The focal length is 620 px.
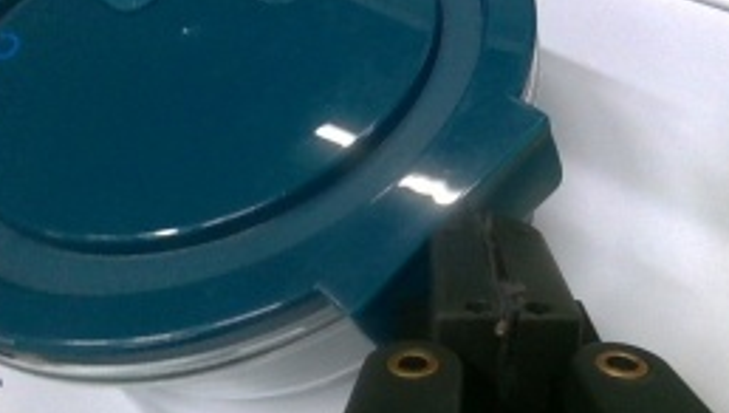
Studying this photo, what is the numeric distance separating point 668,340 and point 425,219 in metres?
0.091

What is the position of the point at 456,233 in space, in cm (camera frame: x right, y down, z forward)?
(1.3, 0.4, 8.6)

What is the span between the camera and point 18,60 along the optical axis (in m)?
0.144

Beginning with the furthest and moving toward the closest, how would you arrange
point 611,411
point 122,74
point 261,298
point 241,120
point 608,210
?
point 608,210 > point 122,74 > point 241,120 > point 261,298 > point 611,411

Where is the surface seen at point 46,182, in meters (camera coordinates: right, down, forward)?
(-0.054, -0.004, 0.110)

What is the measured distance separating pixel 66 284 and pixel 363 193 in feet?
0.155

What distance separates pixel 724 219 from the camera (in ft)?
0.522

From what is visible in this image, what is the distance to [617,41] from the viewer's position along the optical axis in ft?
0.674

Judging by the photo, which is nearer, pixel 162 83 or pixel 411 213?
pixel 411 213

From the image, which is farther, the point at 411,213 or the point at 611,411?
the point at 411,213

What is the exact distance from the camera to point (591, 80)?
0.198 m

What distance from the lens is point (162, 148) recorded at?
10.9cm

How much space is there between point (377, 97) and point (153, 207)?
4.0 centimetres

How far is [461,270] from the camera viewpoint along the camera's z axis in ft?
0.257

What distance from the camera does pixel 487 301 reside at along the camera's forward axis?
0.238 feet

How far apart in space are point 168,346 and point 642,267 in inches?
4.85

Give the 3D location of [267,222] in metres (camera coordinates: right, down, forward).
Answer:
(-0.015, 0.003, 0.096)

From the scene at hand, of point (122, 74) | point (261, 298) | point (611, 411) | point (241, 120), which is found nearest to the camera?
point (611, 411)

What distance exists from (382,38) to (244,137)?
0.033 meters

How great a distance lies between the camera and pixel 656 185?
170 mm

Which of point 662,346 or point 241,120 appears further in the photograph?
point 662,346

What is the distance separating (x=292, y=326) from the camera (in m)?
0.087

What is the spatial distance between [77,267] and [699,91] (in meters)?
0.178
